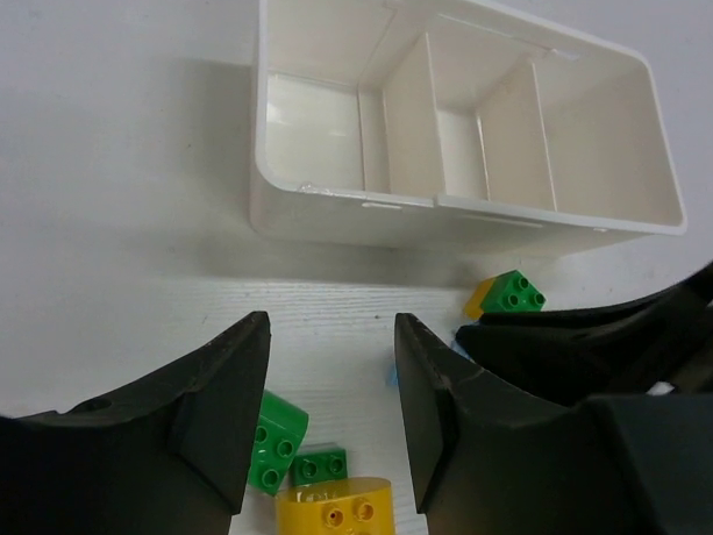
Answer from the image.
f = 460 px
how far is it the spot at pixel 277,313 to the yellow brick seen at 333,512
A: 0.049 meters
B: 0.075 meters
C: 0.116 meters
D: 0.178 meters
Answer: C
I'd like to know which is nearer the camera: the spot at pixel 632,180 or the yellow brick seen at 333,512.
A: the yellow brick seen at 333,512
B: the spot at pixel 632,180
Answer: A
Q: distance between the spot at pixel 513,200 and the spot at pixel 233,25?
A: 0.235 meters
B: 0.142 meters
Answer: A
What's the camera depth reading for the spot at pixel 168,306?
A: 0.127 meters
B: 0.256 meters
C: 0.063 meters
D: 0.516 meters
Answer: B
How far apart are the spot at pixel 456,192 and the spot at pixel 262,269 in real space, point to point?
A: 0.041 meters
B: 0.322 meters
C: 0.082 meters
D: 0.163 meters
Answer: D
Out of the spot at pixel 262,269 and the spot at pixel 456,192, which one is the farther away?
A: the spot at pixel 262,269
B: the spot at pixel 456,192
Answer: B
